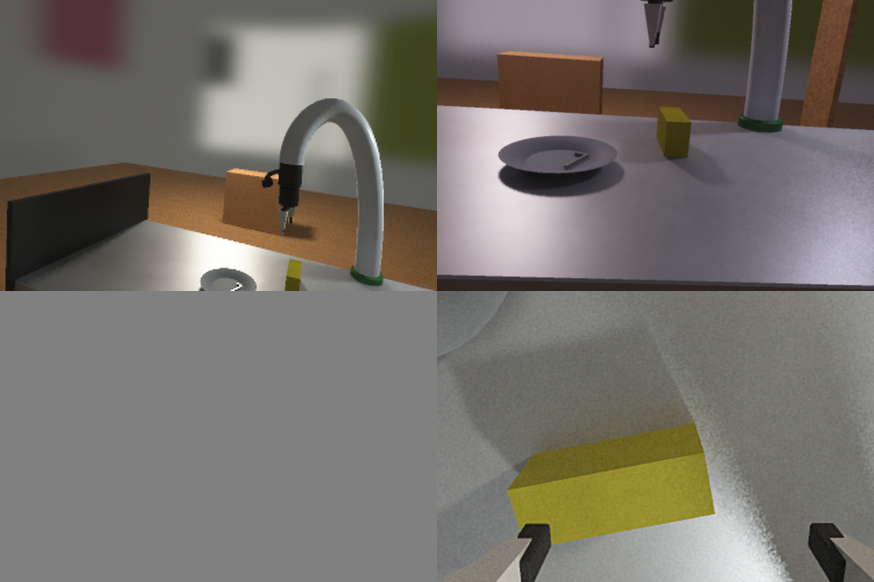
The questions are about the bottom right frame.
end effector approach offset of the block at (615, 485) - 99 millimeters
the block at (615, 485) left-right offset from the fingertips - 29 millimeters left
